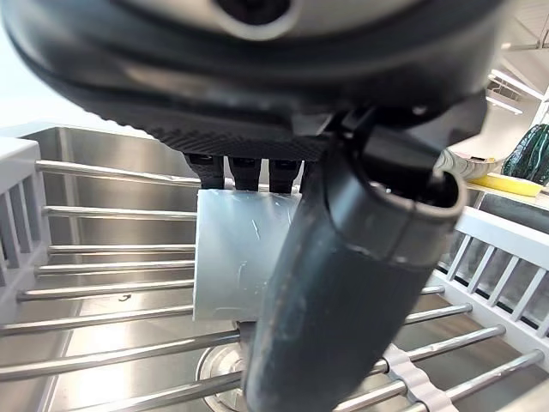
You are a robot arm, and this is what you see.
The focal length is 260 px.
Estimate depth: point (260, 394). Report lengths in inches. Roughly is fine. Its depth is about 3 inches.
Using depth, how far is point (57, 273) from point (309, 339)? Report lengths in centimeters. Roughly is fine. About 19 centimeters.
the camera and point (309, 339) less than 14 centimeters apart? yep
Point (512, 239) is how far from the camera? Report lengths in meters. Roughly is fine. The depth is 0.20 meters.
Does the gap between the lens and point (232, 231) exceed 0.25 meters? nope
